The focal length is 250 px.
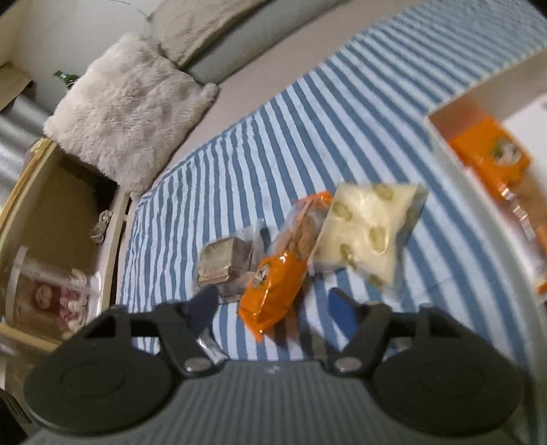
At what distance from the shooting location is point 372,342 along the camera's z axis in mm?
66

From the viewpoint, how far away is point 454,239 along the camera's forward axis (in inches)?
6.07

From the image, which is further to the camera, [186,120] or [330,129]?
[186,120]

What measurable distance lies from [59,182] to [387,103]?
982 mm

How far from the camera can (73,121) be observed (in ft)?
1.41

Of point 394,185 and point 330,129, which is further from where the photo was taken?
point 330,129

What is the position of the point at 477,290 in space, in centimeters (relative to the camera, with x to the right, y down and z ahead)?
(13.7, 3.8, 12.8)

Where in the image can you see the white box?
(494,217)

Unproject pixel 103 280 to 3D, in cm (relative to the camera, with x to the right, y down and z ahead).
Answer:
(-37.7, 10.2, 46.5)

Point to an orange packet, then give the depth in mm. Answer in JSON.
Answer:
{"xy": [277, 284], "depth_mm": 200}

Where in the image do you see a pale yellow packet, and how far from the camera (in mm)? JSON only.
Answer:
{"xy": [366, 232], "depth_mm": 185}

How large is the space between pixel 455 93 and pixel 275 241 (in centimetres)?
24.7

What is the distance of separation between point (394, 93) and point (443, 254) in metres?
0.19

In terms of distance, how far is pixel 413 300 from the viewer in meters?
0.16

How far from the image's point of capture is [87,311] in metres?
0.42

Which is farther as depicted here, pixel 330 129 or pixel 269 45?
pixel 269 45

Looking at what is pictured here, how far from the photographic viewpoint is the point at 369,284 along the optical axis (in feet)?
0.61

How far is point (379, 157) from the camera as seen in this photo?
0.22 m

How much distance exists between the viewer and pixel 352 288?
19.5 cm

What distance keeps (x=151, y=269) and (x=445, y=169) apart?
15.76 inches
